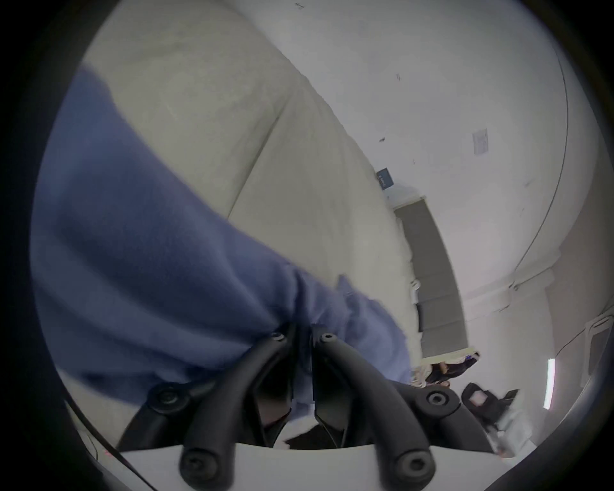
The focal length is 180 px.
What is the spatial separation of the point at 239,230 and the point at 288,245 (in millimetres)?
55

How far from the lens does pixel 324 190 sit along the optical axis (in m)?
0.265

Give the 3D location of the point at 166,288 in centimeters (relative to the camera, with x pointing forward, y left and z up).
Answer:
(7.0, 6.9, -2.1)

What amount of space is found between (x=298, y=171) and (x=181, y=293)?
190mm

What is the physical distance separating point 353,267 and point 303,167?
16.9 cm

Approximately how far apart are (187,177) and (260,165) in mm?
77

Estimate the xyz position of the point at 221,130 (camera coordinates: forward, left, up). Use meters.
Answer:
(0.122, 0.073, 0.098)

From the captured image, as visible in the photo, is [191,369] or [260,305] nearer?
[191,369]

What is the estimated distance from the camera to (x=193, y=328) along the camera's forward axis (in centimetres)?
7.6

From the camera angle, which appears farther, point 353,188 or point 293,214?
point 353,188

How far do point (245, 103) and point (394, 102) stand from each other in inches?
43.06

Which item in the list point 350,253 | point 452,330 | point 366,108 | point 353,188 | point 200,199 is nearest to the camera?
point 200,199

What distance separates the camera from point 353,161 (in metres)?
0.573

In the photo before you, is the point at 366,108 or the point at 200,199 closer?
the point at 200,199

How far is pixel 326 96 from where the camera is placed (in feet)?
2.602

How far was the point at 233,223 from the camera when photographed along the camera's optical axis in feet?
0.386

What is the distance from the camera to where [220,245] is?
100mm

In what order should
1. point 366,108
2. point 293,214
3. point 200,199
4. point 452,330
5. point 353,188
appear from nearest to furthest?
point 200,199 → point 293,214 → point 353,188 → point 452,330 → point 366,108

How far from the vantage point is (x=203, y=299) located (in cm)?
8.3

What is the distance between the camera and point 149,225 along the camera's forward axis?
0.068 m

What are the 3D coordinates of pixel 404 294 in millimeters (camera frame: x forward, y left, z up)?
(698, -420, -212)

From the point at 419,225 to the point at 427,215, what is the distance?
4.73 inches

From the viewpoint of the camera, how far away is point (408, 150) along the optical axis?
1.026m
